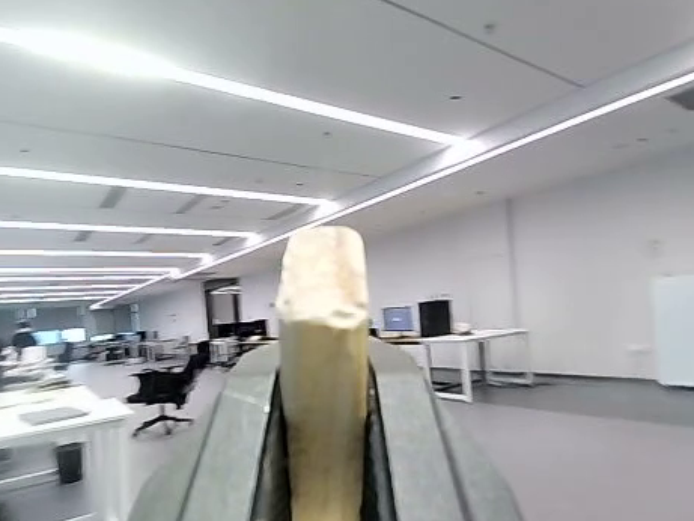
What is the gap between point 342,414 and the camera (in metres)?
0.069

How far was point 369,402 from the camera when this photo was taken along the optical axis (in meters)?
0.072

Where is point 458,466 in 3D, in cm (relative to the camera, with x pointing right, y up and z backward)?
(1.5, -2.8, -6.0)

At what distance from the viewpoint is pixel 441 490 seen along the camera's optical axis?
0.183 ft

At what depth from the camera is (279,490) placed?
6.6 cm

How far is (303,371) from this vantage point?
6.8cm

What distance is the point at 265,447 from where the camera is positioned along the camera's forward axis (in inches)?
2.45

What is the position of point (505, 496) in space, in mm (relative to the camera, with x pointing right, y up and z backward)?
(21, -31, -58)

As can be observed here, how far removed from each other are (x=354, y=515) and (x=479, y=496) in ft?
0.097

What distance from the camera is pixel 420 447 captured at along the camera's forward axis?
0.199ft

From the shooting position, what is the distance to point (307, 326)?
66 millimetres

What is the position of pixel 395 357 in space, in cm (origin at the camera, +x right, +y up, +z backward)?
(0.9, -1.7, -8.0)

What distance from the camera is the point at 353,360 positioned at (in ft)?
0.222
